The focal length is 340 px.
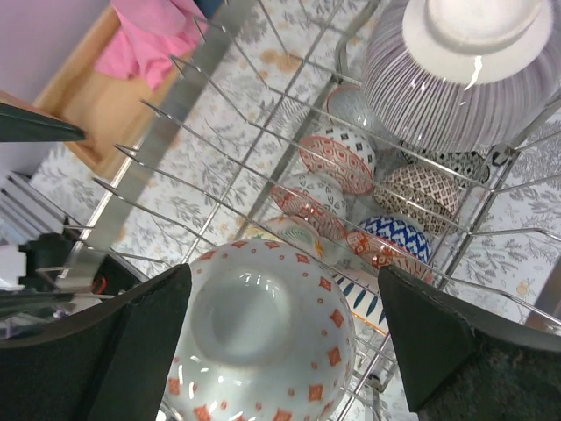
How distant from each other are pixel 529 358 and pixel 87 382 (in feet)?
0.28

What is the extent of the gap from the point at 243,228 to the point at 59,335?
1.715ft

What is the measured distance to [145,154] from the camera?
0.23 metres

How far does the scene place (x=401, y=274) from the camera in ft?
0.40

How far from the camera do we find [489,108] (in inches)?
6.95

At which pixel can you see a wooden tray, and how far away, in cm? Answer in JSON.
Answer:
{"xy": [88, 105], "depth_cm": 70.7}

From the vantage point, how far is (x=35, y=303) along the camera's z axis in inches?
6.64

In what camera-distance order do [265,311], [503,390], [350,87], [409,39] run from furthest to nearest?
[350,87] → [409,39] → [265,311] → [503,390]

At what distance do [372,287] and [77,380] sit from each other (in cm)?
36.7

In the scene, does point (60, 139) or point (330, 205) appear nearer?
point (60, 139)

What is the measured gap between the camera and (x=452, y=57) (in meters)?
0.17

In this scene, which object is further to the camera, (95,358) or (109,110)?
(109,110)

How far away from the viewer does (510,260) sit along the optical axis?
48.9 centimetres

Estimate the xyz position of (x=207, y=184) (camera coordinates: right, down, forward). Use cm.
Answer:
(-13.8, -5.4, 62.1)

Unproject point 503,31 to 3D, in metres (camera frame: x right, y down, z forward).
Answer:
(0.102, -0.085, 0.157)

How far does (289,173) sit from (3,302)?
0.46m

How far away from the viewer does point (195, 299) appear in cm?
16.1

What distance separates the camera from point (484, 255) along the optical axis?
498 mm
